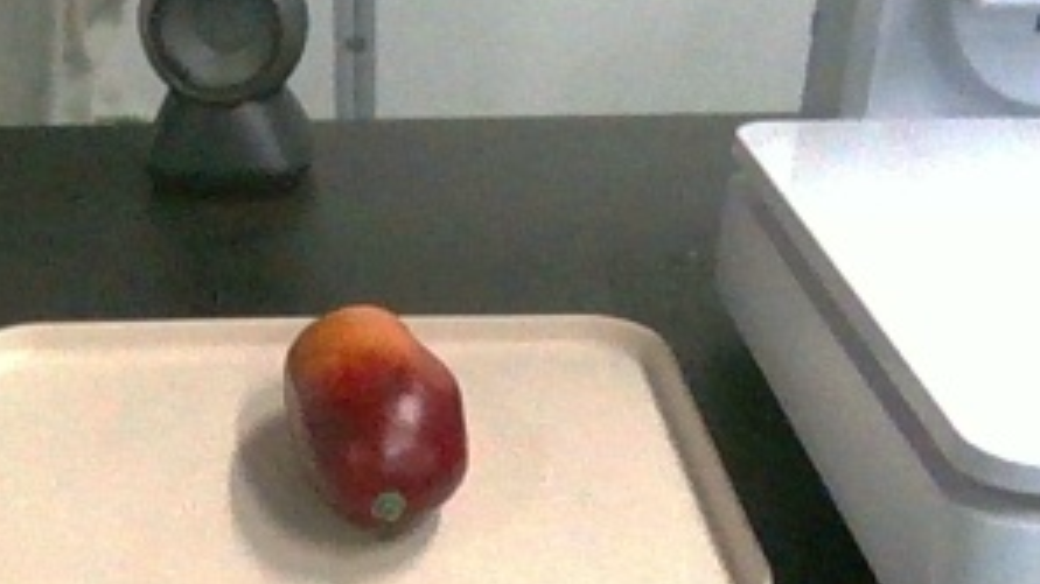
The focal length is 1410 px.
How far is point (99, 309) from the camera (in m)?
0.67
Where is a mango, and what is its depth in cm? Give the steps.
Position in the image: (376, 414)
Edge pixels: (305, 446), (458, 385)
Size in pixels = sqrt((458 - 305)^2 + (446 - 385)^2) = 165 px
Real size: about 5.8 cm
Distance = focal length * real size / size in pixels = 1410 * 5.8 / 165 = 49.6 cm
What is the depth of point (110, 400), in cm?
59.0
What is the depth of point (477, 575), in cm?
47.7
